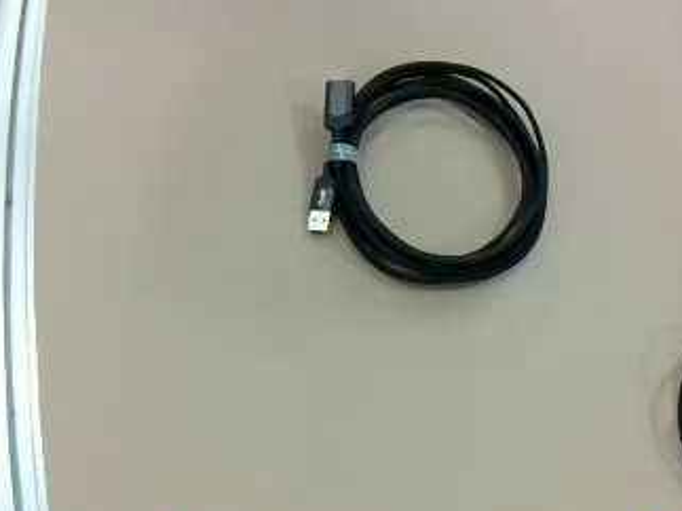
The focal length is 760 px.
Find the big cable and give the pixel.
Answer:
[524, 180]

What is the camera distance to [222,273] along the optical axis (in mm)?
438

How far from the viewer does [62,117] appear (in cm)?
45.1

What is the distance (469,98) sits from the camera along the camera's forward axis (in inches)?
19.78

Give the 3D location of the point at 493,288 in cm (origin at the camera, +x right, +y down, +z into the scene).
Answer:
(9.5, 2.0, 47.0)

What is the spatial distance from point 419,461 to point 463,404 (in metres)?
0.04

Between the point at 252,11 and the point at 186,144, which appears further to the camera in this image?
the point at 252,11

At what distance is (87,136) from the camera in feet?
1.48

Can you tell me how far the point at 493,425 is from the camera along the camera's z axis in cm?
43.9

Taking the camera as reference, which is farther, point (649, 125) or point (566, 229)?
point (649, 125)

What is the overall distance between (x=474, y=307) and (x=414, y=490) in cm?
11.9

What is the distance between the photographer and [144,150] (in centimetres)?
45.5

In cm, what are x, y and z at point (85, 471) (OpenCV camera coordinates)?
(-14.0, 11.4, 38.4)

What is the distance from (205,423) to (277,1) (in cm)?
29.1

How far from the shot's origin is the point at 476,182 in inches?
19.40

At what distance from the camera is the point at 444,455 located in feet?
1.40

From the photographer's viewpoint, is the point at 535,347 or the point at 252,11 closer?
the point at 535,347

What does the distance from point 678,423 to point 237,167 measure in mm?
332
